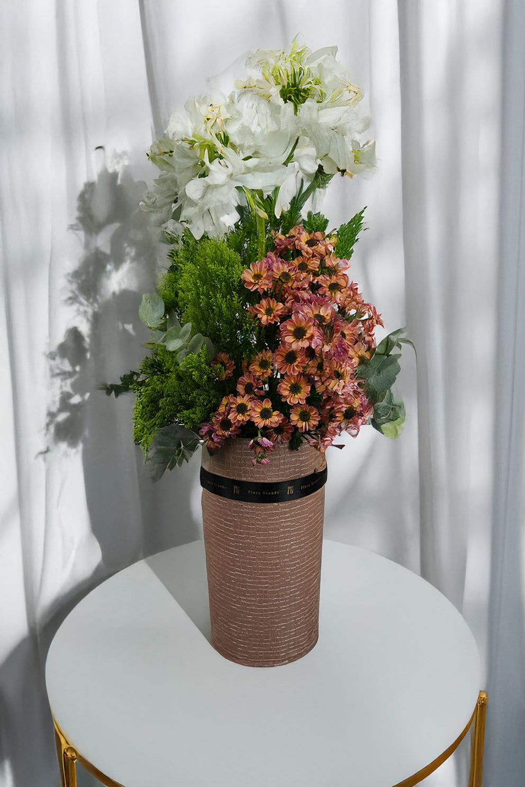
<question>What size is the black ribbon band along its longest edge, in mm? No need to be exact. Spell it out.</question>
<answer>one hundred twenty-eight millimetres</answer>
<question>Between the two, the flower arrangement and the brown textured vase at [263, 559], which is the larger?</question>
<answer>the flower arrangement</answer>
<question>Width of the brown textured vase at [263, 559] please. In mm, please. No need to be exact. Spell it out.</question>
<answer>one hundred twenty-one millimetres</answer>
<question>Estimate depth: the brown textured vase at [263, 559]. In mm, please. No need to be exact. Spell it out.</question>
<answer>one thousand thirty-one millimetres</answer>
